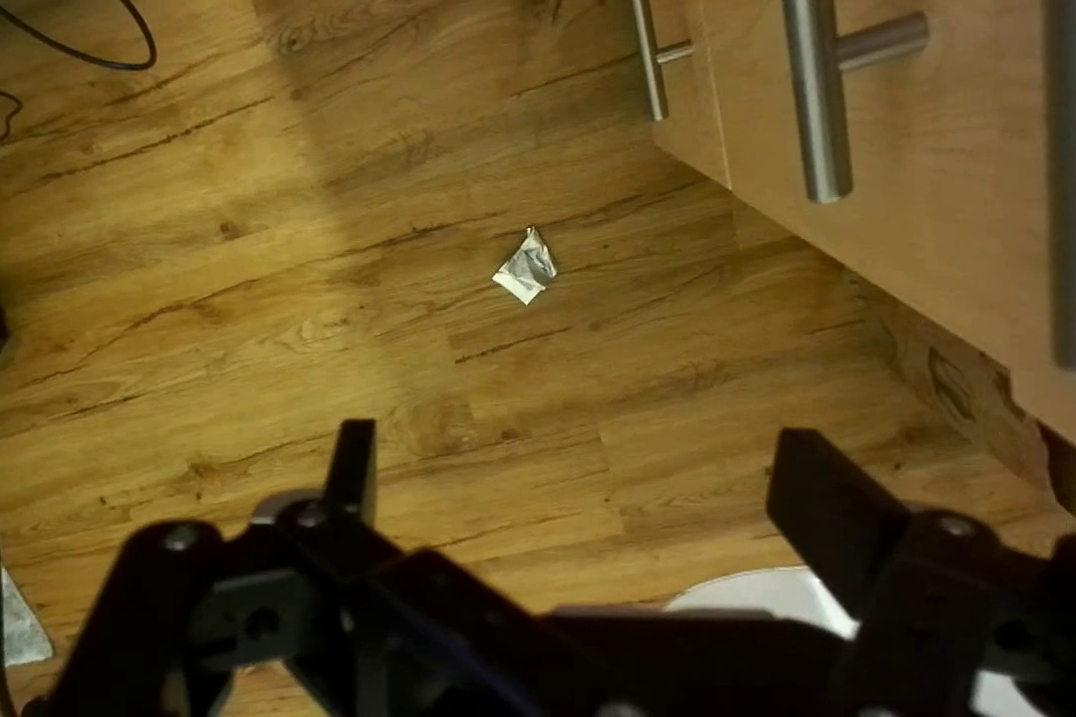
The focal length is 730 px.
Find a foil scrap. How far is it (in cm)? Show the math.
Position in the image: (528, 266)
Edges: (511, 294), (547, 245)
Apparent span = √((547 − 511)² + (294 − 245)²) = 61 px
Actual span ≈ 8.0 cm
Distance from the camera = focal length × actual span / apparent span = 730 × 8.0 / 61 = 95.7 cm
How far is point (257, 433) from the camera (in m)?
1.085
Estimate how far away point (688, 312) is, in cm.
98.1
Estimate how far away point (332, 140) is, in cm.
92.8
